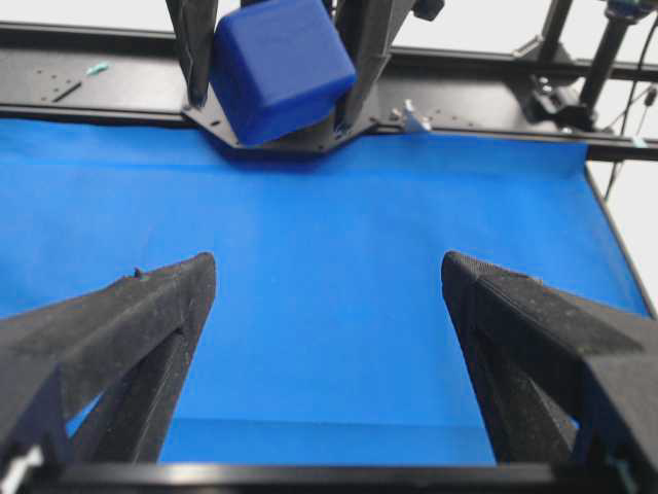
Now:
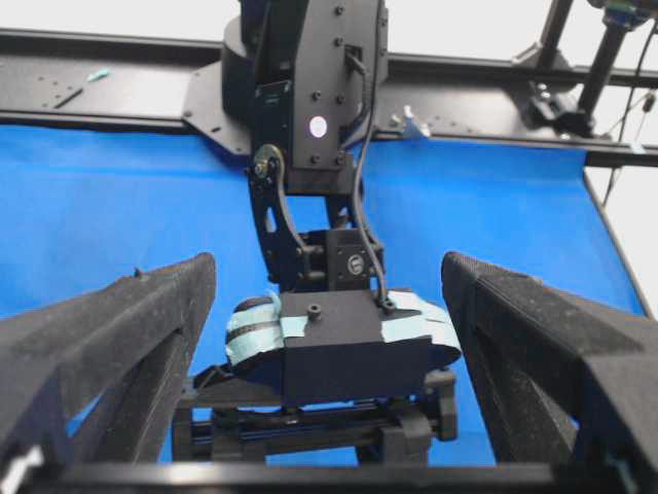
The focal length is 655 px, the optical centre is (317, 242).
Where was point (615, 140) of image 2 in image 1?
[617, 134]
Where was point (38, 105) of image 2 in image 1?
[37, 99]
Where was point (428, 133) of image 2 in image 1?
[428, 127]
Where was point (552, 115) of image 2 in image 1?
[554, 109]
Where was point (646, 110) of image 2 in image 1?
[647, 104]
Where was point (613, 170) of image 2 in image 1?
[614, 164]
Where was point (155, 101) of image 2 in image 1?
[155, 95]
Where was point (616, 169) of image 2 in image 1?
[617, 163]
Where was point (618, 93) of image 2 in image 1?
[620, 86]
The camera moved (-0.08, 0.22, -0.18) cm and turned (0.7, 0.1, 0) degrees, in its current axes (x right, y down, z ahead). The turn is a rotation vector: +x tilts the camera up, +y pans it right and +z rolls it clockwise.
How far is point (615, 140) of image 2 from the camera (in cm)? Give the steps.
Same point in image 1: (617, 134)
Lens distortion: small
Corrected for the turn = (617, 134) rotated by (-0.7, -0.1, 0) degrees = (615, 142)
Parallax in y = 142 - 140 = 2 px, too small to triangulate
Estimated depth ≈ 73.3 cm
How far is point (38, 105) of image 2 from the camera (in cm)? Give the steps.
Same point in image 1: (37, 99)
Lens distortion: small
Corrected for the turn = (37, 99) rotated by (-0.7, -0.1, 0) degrees = (36, 107)
Parallax in x = 36 - 38 = -2 px, too small to triangulate
Estimated depth ≈ 68.7 cm
